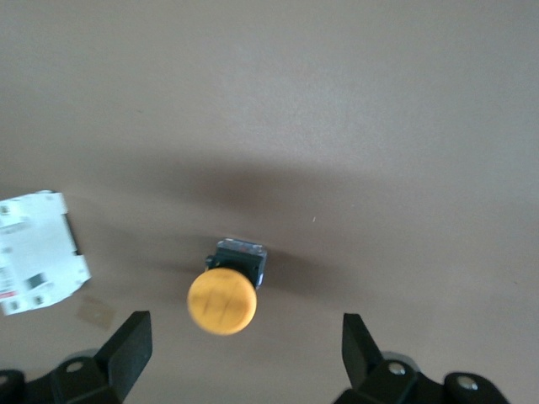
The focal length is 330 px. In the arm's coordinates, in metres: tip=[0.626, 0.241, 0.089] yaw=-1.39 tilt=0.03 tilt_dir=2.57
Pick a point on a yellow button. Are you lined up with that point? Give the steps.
Yellow button: at (221, 296)
Going straight down, the gripper lands at: (252, 307)
Offset right in the image ≈ -0.016 m
Offset up in the image ≈ 0.007 m
Image right, in the arm's axes = (cos(yaw), sin(yaw)) = (cos(-1.39), sin(-1.39)) = (0.180, -0.984)
Image up, in the arm's axes = (-sin(yaw), cos(yaw)) = (0.984, 0.180)
Move = offset right * image right + offset up * image up = -0.016 * (0.180, -0.984) + 0.007 * (0.984, 0.180) = (0.004, 0.017) m
Target = tip + move = (0.626, 0.241) + (0.004, 0.017) = (0.630, 0.258) m
Length of the move = sqrt(0.004^2 + 0.017^2) = 0.017 m
Lined up (within 0.02 m)? 0.017 < 0.02, so yes
